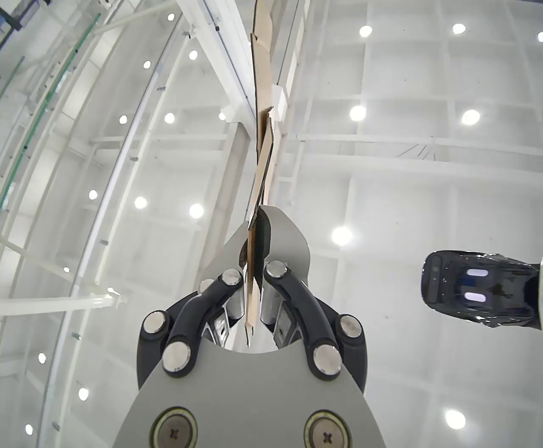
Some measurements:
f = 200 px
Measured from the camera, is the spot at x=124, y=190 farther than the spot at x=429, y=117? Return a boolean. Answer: True
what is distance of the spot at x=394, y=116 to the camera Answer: 312 cm.
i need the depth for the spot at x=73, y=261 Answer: 396 cm.
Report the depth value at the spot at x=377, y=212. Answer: 309 cm.
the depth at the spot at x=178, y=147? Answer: 422 cm.
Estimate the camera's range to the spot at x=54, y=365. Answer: 324 cm.
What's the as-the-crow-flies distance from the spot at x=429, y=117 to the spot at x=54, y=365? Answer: 742 cm.
